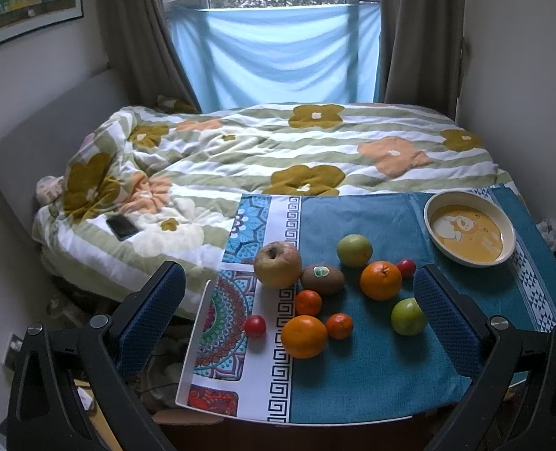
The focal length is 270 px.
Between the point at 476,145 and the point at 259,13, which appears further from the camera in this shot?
the point at 259,13

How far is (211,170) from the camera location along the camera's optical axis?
1.025 metres

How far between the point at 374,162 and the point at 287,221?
23.06 inches

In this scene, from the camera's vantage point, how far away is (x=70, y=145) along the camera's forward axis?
998 mm

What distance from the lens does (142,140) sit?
1.114 meters

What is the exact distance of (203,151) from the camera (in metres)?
1.105

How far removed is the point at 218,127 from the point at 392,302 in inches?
44.34

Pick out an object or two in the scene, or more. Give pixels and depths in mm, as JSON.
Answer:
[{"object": "apple", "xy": [277, 263], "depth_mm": 373}]

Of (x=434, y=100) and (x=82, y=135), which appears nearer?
(x=82, y=135)

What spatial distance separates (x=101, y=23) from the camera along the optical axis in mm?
1032

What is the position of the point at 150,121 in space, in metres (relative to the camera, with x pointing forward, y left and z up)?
(1.291, 0.719, 0.546)

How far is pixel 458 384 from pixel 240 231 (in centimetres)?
44.4

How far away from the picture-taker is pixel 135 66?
1.330m

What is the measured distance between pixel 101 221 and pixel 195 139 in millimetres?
567

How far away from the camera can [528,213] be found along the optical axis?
42.0 cm

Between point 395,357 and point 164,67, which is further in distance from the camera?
point 164,67

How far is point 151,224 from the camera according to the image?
82.4 cm

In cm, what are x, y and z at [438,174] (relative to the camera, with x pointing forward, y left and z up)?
(86.3, -59.5, 17.4)
